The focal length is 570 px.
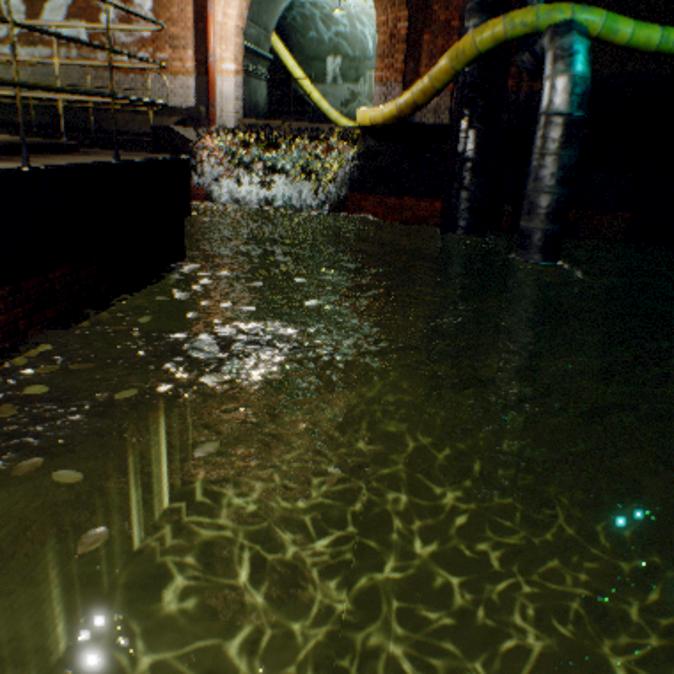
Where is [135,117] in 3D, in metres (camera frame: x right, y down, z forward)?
(-4.65, -5.09, 13.25)

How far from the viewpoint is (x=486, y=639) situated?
696 centimetres

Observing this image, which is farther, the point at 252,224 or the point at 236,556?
the point at 252,224

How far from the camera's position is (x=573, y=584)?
312 inches

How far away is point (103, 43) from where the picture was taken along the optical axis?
1311cm

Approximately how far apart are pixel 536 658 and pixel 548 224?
5561mm

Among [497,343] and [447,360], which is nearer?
[447,360]

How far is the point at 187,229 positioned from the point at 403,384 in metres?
5.57

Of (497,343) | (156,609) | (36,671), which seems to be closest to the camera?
(36,671)

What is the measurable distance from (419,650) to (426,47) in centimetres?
1133

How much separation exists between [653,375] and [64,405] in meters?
10.9

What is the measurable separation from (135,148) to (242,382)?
520cm

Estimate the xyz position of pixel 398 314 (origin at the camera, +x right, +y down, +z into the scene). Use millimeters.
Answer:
(1293, -461, 11802)

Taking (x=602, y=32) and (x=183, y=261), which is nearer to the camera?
(x=183, y=261)

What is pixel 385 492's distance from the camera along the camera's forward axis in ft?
30.9

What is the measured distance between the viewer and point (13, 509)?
4355mm

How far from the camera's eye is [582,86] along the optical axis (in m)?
7.34

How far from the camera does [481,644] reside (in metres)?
6.89

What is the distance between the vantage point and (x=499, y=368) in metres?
8.91

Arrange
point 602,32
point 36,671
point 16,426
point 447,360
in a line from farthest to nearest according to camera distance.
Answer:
1. point 447,360
2. point 602,32
3. point 36,671
4. point 16,426

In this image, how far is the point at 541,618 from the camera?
7322 millimetres

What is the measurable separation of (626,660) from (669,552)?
2.28 metres

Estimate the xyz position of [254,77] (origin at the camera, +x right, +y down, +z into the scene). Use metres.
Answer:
(-2.38, -7.56, 16.52)
